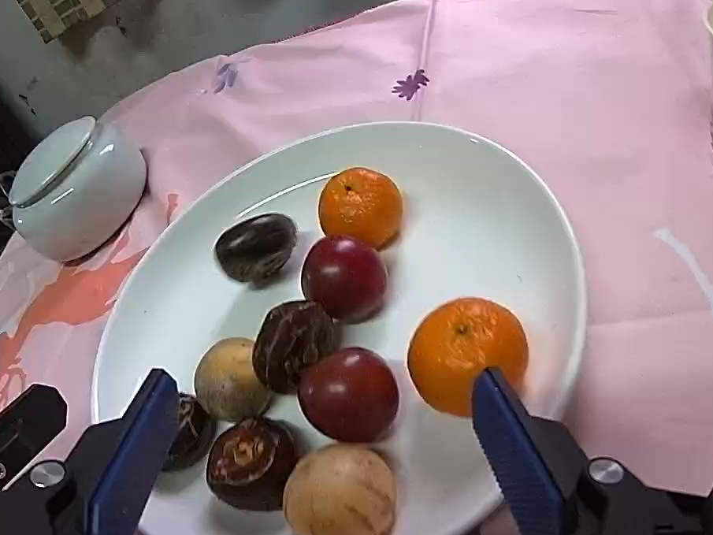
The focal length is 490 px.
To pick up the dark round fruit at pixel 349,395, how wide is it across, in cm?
My estimate is 3.7 cm.
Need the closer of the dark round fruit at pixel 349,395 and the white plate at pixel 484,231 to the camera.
I'd say the dark round fruit.
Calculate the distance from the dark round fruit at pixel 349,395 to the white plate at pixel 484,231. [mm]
Best guess: 111 mm.
